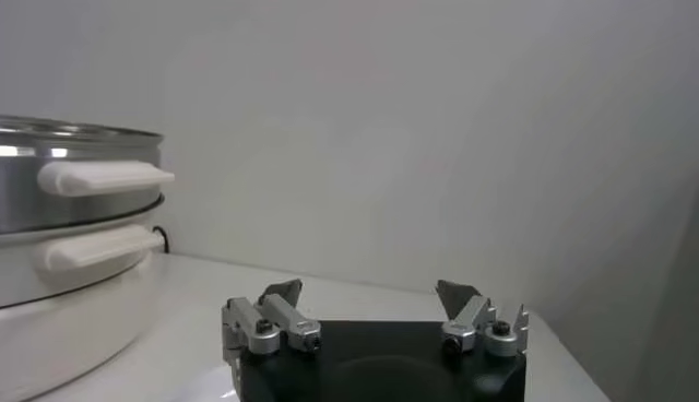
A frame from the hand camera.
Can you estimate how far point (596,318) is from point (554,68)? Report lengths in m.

around 0.400 m

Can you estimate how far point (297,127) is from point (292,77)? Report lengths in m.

around 0.080 m

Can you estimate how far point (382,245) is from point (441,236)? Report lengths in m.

around 0.097 m

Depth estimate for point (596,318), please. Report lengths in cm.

around 57.3 cm

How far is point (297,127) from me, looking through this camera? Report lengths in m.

around 0.587 m

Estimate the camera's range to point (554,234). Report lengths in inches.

around 22.0 in

